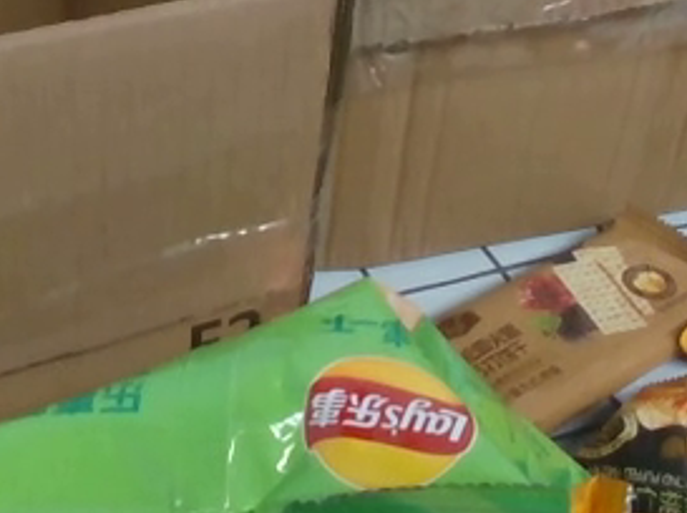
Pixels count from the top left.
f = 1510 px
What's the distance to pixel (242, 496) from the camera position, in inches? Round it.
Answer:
Approximately 12 inches.
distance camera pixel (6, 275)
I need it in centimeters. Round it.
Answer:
It's 42 centimeters away.
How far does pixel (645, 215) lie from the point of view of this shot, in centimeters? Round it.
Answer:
It's roughly 58 centimeters from the lens.
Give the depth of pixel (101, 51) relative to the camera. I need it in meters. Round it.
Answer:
0.39 meters or so.
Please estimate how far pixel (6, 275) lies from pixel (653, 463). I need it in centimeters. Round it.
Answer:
About 20 centimeters apart.
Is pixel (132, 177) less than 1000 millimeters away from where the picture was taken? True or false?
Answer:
true
